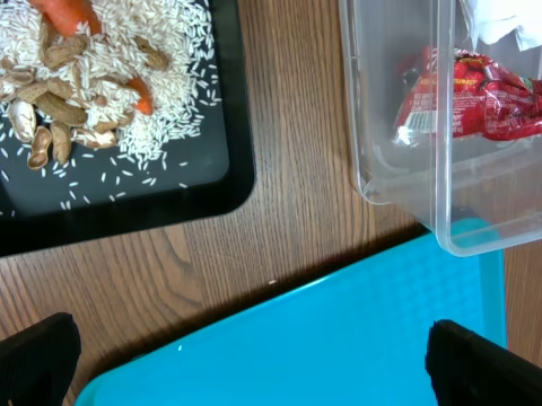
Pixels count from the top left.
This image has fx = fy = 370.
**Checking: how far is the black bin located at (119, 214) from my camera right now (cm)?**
25.0 cm

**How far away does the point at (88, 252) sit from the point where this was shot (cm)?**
26.1 cm

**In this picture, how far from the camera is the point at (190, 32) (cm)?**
22.7 cm

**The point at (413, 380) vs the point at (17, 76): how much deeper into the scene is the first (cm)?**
20.0 cm

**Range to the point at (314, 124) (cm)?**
27.9 cm

